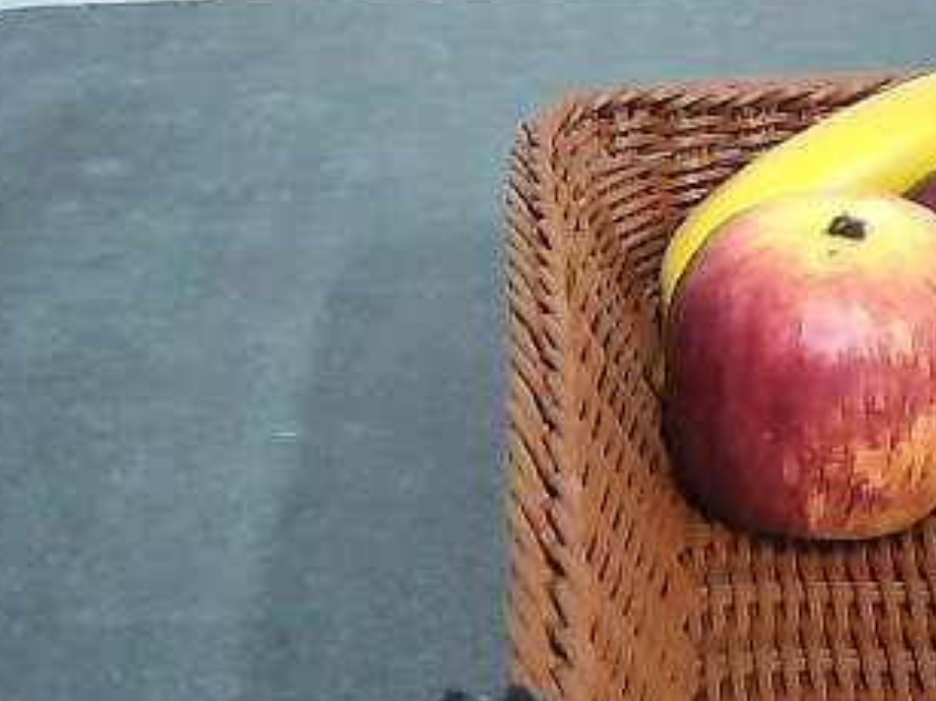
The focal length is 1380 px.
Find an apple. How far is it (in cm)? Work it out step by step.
Location: (827, 327)
Opposite edges: (825, 538), (837, 191)
Size in pixels = √((837 - 825)² + (538 - 191)²) = 347 px
True size ≈ 7.4 cm
Depth = focal length × true size / size in pixels = 1380 × 7.4 / 347 = 29.4 cm
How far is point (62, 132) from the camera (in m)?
0.572
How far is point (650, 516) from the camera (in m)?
0.293
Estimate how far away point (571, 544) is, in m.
0.231
